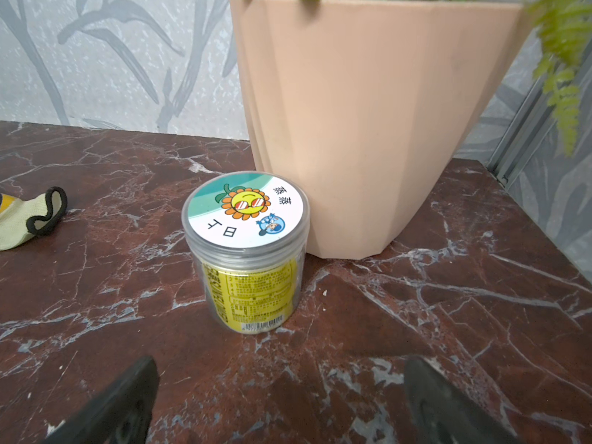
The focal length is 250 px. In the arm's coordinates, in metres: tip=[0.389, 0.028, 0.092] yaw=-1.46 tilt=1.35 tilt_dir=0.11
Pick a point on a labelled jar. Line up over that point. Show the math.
Labelled jar: pixel (244, 249)
Spot straight below the gripper: (277, 434)
Error right in the image: about -0.020 m
Error up in the image: about 0.057 m
Image right, in the arm's axes = (cos(yaw), sin(yaw)) = (cos(-1.46), sin(-1.46)) = (0.111, -0.994)
Image up, in the arm's axes = (-sin(yaw), cos(yaw)) = (0.994, 0.111)
Move = error right * image right + error up * image up = -0.020 * (0.111, -0.994) + 0.057 * (0.994, 0.111) = (0.054, 0.026) m
Goal = tip + move = (0.389, 0.028) + (0.054, 0.026) = (0.443, 0.054) m
Distance to move = sqrt(0.054^2 + 0.026^2) = 0.060 m
Already lined up (within 0.02 m)? 0.060 >= 0.02, so no
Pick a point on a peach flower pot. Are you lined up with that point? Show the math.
Peach flower pot: pixel (362, 127)
Spot straight below the gripper: (277, 434)
Error right in the image: about 0.047 m
Error up in the image: about 0.103 m
Image right, in the arm's axes = (cos(yaw), sin(yaw)) = (cos(-1.46), sin(-1.46)) = (0.111, -0.994)
Image up, in the arm's axes = (-sin(yaw), cos(yaw)) = (0.994, 0.111)
Move = error right * image right + error up * image up = 0.047 * (0.111, -0.994) + 0.103 * (0.994, 0.111) = (0.108, -0.035) m
Goal = tip + move = (0.389, 0.028) + (0.108, -0.035) = (0.497, -0.007) m
Distance to move = sqrt(0.108^2 + (-0.035)^2) = 0.114 m
Lined up (within 0.02 m)? 0.114 >= 0.02, so no
